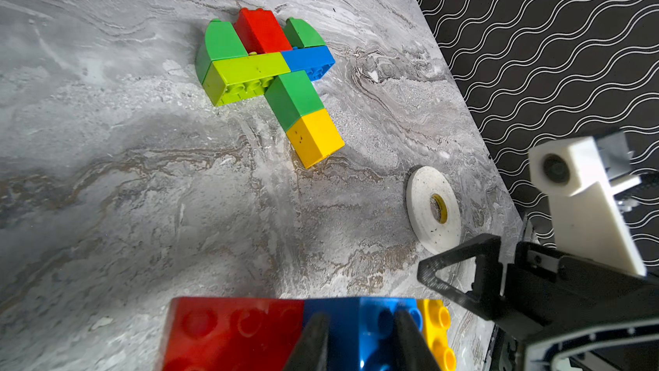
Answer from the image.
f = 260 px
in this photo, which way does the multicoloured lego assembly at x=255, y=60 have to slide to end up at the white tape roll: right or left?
right

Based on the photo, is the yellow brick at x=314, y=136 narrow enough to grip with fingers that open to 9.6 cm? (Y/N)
Y

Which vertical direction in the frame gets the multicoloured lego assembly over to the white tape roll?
down

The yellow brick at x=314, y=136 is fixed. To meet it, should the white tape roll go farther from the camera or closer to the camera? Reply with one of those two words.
closer

